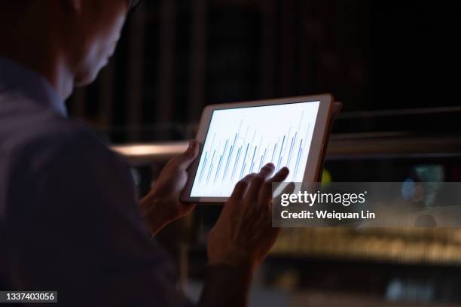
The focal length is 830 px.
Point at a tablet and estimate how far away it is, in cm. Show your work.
Pixel: (257, 144)
Opposite edges: (188, 171), (330, 113)
Size in pixels = sqrt((330 - 188)**2 + (171 - 113)**2) = 153 px
Physical size ~ 25.3 cm
Distance = focal length * physical size / size in pixels = 830 * 25.3 / 153 = 137.2 cm
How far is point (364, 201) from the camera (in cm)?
142.9
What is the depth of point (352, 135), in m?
1.647
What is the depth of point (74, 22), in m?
1.058
